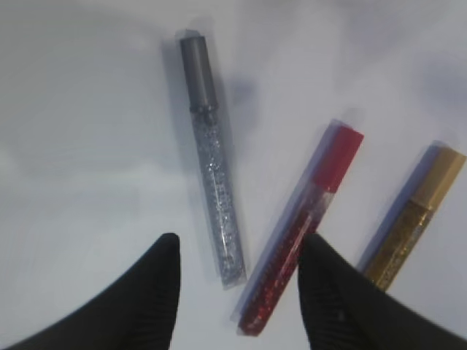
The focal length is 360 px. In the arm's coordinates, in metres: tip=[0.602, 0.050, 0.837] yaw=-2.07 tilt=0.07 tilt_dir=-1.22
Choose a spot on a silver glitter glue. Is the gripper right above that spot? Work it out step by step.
Silver glitter glue: pixel (212, 164)
Going straight down, the gripper lands at: (233, 185)
Offset right in the image ~ -0.010 m
Offset up in the image ~ 0.012 m
Image right, in the arm's axes = (cos(yaw), sin(yaw)) = (cos(-2.07), sin(-2.07)) = (-0.479, -0.878)
Image up, in the arm's axes = (-sin(yaw), cos(yaw)) = (0.878, -0.479)
Move = offset right * image right + offset up * image up = -0.010 * (-0.479, -0.878) + 0.012 * (0.878, -0.479) = (0.015, 0.003) m
Target = tip + move = (0.602, 0.050) + (0.015, 0.003) = (0.617, 0.053) m
Length of the move = sqrt(0.015**2 + 0.003**2) = 0.015 m
Lined up (within 0.02 m)? 0.015 < 0.02, so yes
